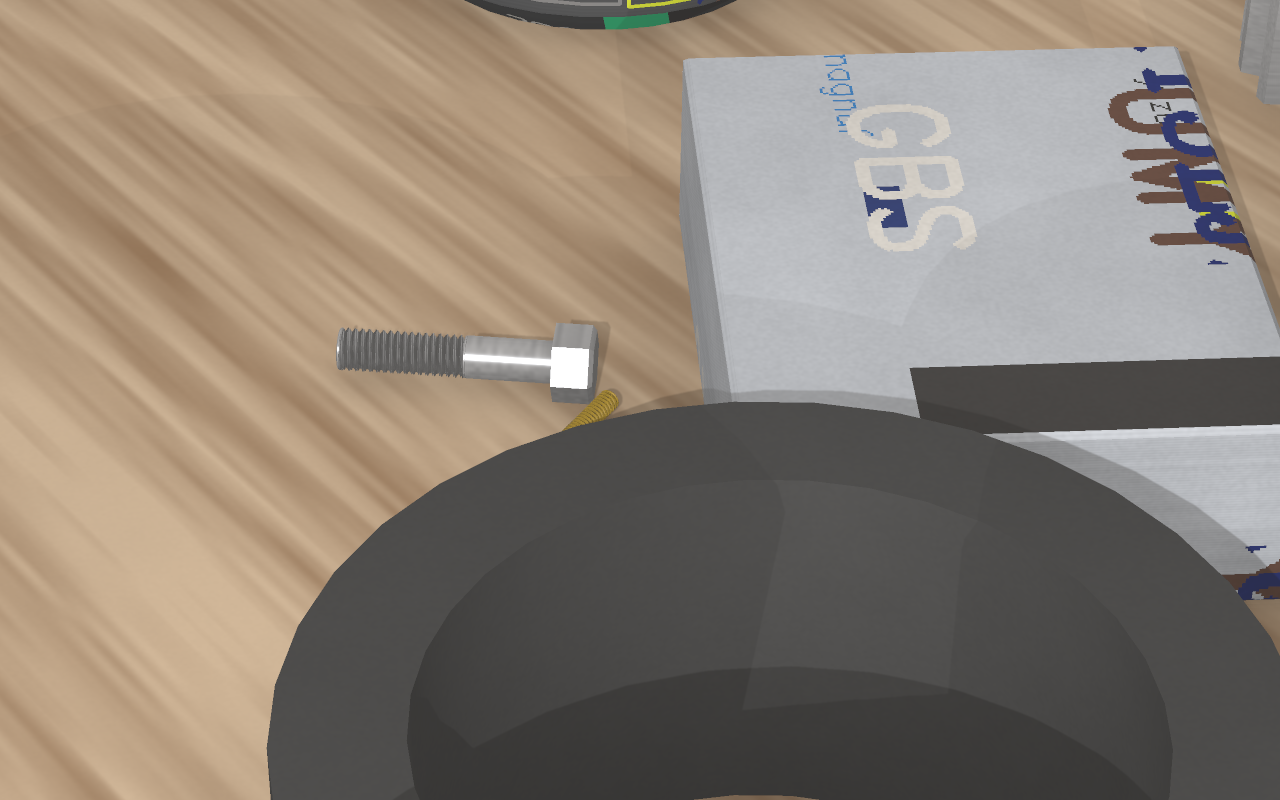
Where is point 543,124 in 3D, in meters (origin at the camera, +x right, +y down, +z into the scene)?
(-0.015, -0.042, 0.501)

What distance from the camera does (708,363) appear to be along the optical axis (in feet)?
1.433

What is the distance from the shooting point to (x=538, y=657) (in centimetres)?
36.2

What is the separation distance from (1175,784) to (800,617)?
0.061 m

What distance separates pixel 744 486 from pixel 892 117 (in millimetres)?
106

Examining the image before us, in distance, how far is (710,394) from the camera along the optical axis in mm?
435

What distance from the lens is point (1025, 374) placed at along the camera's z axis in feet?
1.335

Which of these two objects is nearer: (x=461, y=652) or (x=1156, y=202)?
(x=461, y=652)

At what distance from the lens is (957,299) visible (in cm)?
41.9

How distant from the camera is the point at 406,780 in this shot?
322 millimetres

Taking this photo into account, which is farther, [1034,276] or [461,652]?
[1034,276]

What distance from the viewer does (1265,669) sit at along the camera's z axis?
33.7cm

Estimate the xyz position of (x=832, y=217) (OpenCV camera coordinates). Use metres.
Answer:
(0.025, -0.024, 0.433)

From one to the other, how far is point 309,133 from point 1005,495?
0.570 ft

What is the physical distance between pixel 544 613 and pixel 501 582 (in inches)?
0.42

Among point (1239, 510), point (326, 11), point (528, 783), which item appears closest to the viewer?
point (528, 783)

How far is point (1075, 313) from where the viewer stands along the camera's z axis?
41.7cm
